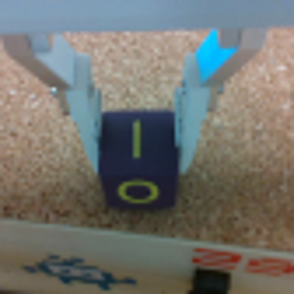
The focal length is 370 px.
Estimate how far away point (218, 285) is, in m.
0.213
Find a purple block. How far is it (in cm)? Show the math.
Location: (138, 166)
Opposite edges: (138, 113), (138, 208)
Apparent size = 208 − 113 = 95 px
True size ≈ 4.8 cm
Distance from the camera = focal length × true size ÷ apparent size = 370 × 4.8 ÷ 95 = 18.7 cm
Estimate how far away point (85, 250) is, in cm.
21.4
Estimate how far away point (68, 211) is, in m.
0.189
